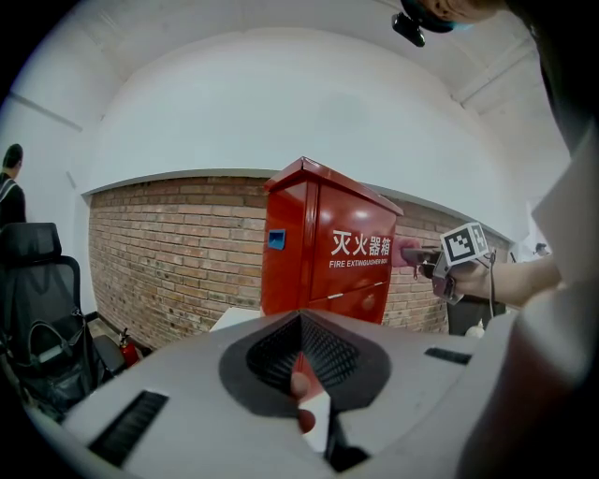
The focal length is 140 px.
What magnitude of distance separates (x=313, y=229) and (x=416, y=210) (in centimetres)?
91.0

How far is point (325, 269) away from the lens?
230mm

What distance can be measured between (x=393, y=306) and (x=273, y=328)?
970 millimetres

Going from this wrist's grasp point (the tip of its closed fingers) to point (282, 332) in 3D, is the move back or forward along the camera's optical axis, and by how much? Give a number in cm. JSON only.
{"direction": "back", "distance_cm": 2.4}

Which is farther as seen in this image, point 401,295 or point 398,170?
point 401,295

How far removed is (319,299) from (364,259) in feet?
0.444

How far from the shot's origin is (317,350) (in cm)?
8.3

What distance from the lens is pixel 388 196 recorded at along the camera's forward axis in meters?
0.684

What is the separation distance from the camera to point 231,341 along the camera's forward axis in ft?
0.211

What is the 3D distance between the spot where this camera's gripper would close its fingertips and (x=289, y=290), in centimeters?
12.2

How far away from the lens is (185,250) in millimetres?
682

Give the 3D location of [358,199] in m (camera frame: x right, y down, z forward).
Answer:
(0.122, -0.082, 0.265)

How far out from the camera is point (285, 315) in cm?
10.2

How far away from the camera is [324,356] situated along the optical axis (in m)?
0.076

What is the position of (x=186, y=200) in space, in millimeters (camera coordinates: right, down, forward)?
(-640, -229, 673)

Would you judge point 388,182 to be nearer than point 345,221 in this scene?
No

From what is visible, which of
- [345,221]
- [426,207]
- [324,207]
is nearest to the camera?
[324,207]

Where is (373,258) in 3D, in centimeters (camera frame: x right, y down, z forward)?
(17.8, 4.3, 30.7)

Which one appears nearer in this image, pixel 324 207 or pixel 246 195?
pixel 324 207

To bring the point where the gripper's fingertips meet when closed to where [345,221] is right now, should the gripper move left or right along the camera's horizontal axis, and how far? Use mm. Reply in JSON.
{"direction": "right", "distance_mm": 79}

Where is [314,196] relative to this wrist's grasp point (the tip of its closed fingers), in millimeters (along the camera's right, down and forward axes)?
(16, -120, 101)

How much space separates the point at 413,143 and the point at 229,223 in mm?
1121

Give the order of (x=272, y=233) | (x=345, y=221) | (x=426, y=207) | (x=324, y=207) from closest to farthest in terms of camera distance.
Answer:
(x=324, y=207) < (x=345, y=221) < (x=272, y=233) < (x=426, y=207)

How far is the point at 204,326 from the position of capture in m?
0.697

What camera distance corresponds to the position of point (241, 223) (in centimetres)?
69.1

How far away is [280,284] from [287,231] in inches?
3.99

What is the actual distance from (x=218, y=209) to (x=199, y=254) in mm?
275
